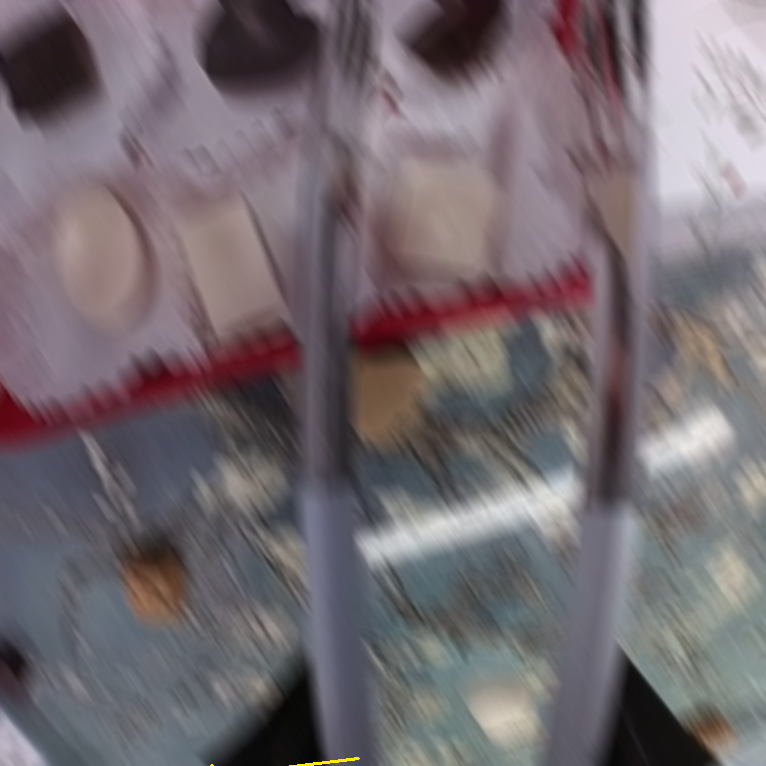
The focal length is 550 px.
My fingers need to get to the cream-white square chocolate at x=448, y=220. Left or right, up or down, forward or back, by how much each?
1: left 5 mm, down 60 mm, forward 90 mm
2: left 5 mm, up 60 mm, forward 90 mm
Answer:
2: left 5 mm, up 60 mm, forward 90 mm
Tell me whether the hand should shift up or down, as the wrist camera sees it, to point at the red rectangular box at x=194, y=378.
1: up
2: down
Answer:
1: up
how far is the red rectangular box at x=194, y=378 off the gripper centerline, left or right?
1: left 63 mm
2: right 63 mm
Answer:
1: left 63 mm
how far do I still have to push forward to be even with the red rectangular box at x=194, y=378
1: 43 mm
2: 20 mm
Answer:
1: 43 mm
